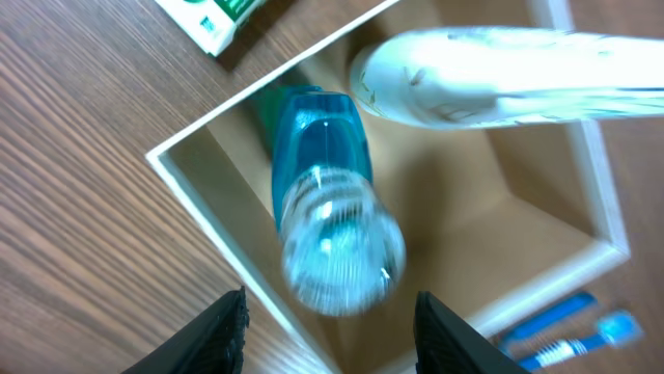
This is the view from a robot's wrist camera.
**Question:** What distance separates pixel (55,26) from pixel (409,264) (millimeters)?
**Answer:** about 307 millimeters

**Question:** What's the camera depth reading for pixel (528,246) (millimeters)?
**Answer:** about 234 millimeters

**Question:** Can you tell how far pixel (409,264) is from the camera (millimeters)?
**Answer:** about 298 millimeters

**Question:** Where along the depth axis is pixel (82,56), counting from the camera (millimeters)?
**Answer:** about 216 millimeters

**Question:** Need the farther of pixel (55,26) and pixel (563,317) from the camera.
**Answer:** pixel (563,317)

**Question:** Relative to the camera, is pixel (646,296) farther off than pixel (184,350)? Reply YES or NO.
**Answer:** YES

